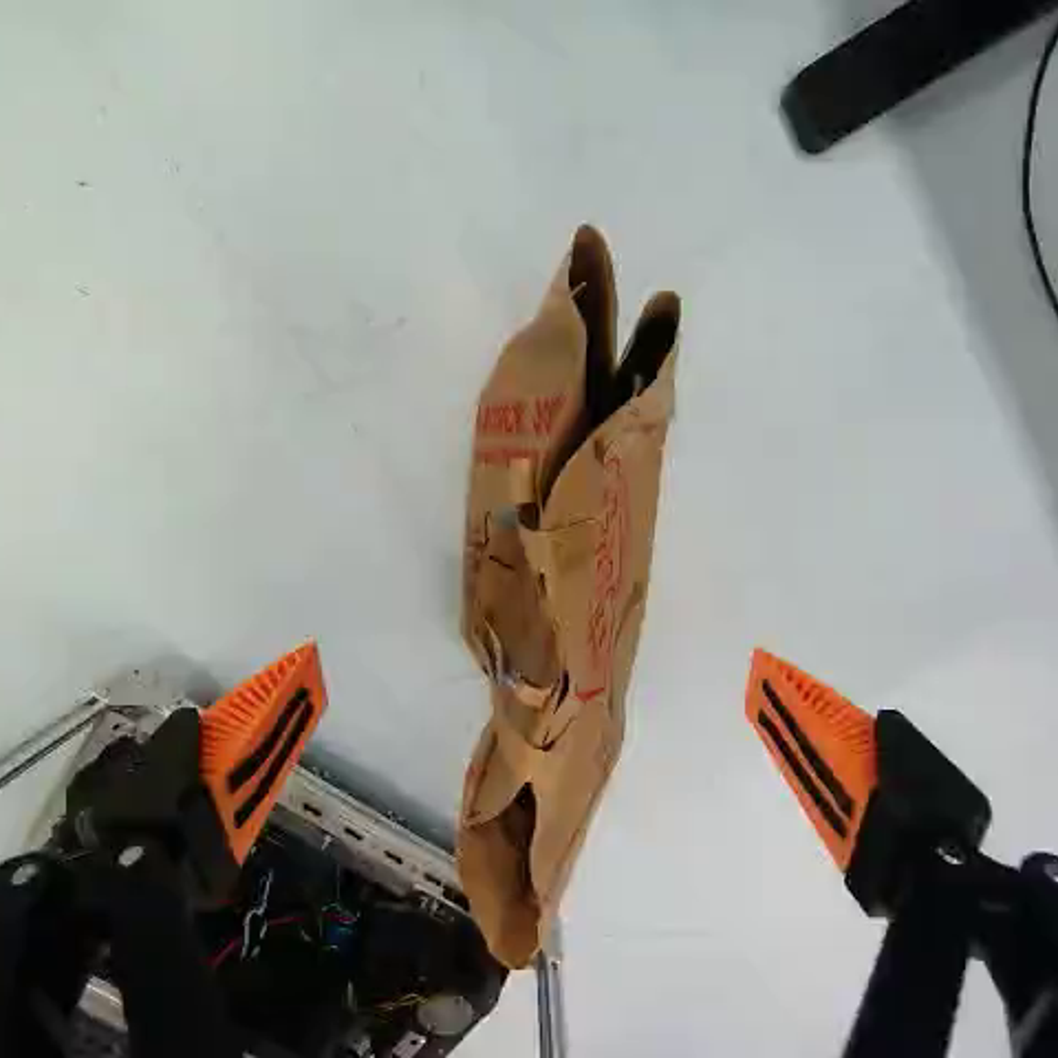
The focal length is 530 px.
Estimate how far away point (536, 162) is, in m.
0.485
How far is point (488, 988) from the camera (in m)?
0.551
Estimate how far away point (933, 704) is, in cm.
63.7
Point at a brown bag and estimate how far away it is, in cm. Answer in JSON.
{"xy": [571, 424], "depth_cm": 23.8}
